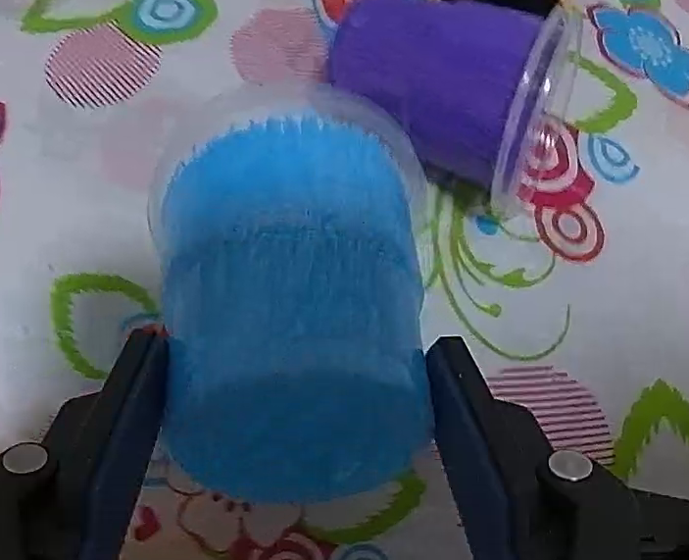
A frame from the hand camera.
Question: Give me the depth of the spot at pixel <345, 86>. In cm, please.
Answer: 20.4

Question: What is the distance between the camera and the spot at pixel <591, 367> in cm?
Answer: 19.8

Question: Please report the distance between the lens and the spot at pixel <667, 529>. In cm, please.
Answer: 7.5

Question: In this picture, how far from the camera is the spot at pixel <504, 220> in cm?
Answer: 22.3

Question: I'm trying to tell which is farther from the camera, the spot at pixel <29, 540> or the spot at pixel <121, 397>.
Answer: spot at pixel <121, 397>

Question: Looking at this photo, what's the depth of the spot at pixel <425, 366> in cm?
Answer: 11.8

